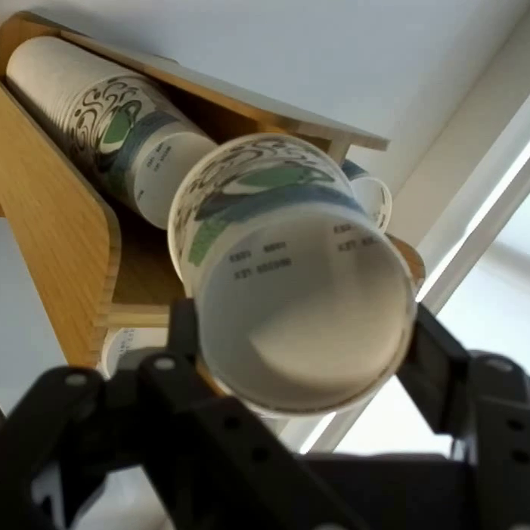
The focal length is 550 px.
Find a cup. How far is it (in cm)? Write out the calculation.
Position in the image: (290, 267)
Opposite edges: (195, 303), (391, 242)
Apparent span = √((391 − 195)² + (303 − 242)²) = 205 px
Actual span ≈ 5.4 cm
Distance = focal length × actual span ÷ apparent span = 550 × 5.4 ÷ 205 = 14.5 cm
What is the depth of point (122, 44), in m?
0.680
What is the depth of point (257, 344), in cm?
15.1
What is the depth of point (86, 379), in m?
0.115
